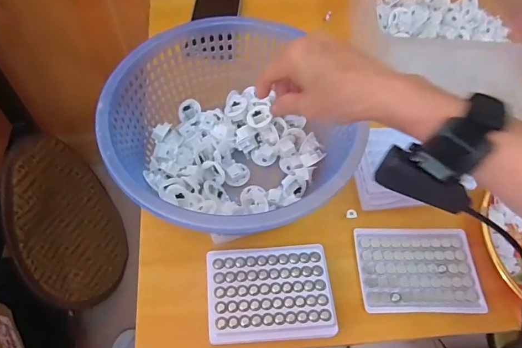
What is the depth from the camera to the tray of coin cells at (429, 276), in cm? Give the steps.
Edges: (358, 271), (476, 271)
Physical span parallel to the image plane ≈ 13.2 cm
Span in pixels = 476 - 358 = 118 px
Focal length ≈ 370 px
Distance from the camera = focal length × physical span / span in pixels = 370 × 13.2 / 118 = 41.4 cm
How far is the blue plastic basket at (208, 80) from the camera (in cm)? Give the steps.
Edges: (95, 126), (368, 126)
Physical span parallel to the image plane ≈ 31.6 cm
Span in pixels = 368 - 95 = 273 px
Distance from the camera = focal length × physical span / span in pixels = 370 × 31.6 / 273 = 42.8 cm
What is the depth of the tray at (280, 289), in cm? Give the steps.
Edges: (207, 296), (333, 296)
Physical span parallel to the image plane ≈ 13.4 cm
Span in pixels = 333 - 207 = 126 px
Distance from the camera = focal length × physical span / span in pixels = 370 × 13.4 / 126 = 39.3 cm
